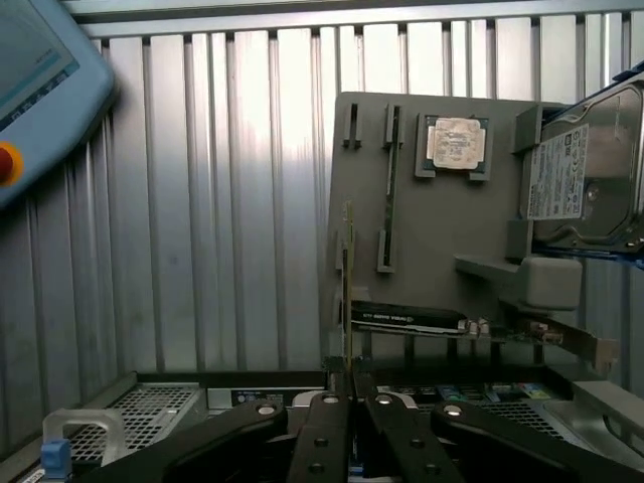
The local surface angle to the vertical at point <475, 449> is 47°.
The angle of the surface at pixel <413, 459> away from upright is 2°.
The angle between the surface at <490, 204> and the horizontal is 1°.
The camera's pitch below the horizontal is 88°.
